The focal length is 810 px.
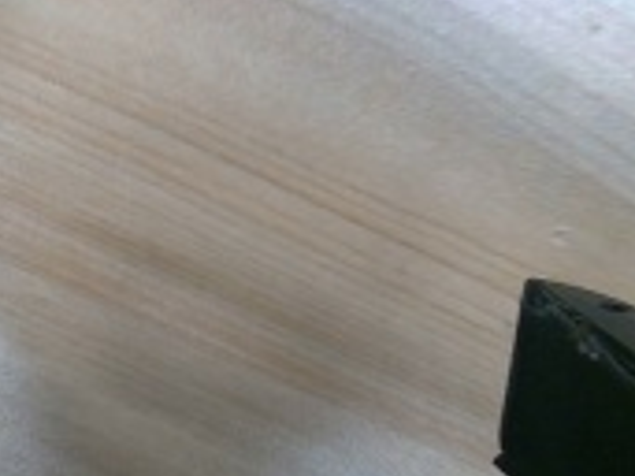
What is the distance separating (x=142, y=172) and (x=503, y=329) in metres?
0.063

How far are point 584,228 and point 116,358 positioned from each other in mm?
77

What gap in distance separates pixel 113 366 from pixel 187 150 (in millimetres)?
36

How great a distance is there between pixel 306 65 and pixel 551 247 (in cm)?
4.8

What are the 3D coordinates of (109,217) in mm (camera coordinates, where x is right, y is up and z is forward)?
(-32, 3, 122)

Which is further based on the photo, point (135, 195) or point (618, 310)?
point (135, 195)

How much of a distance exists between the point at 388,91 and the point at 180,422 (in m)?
0.061

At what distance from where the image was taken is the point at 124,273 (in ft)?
0.404

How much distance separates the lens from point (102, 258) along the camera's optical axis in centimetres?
12.2

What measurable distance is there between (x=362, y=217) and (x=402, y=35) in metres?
0.028

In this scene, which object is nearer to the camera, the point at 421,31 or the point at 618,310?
the point at 618,310

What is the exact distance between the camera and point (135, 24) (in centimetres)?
12.0

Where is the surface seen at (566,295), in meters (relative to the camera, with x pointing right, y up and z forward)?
(0.028, -0.007, 0.098)

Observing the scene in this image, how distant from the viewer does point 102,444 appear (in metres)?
0.125

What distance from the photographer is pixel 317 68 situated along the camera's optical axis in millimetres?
126

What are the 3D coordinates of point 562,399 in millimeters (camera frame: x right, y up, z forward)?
(27, -18, 94)

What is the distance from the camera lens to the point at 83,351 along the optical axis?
0.123 meters

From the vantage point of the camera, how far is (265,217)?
126 mm

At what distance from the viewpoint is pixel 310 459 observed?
5.18 inches

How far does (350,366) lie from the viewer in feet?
0.431

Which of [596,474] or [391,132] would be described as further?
[391,132]
